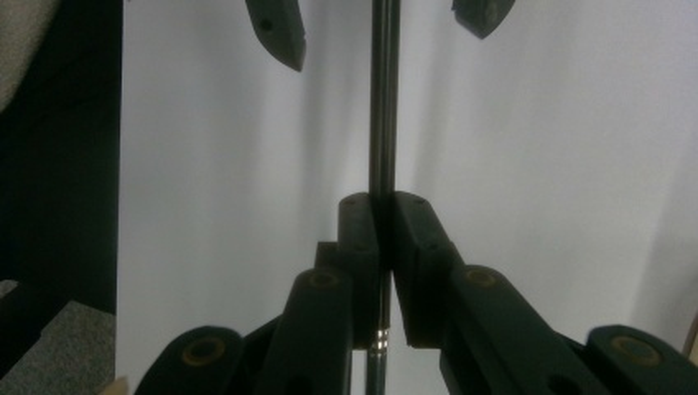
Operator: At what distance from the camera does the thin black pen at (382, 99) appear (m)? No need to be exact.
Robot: 0.09 m
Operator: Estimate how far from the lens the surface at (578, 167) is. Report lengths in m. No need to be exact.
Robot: 0.18 m
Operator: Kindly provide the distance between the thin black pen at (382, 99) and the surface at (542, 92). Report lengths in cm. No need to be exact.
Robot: 12 cm
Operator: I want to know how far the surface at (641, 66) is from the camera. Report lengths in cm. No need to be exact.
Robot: 17 cm
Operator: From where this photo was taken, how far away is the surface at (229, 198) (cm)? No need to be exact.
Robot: 18 cm
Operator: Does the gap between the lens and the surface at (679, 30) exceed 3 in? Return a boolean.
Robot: true
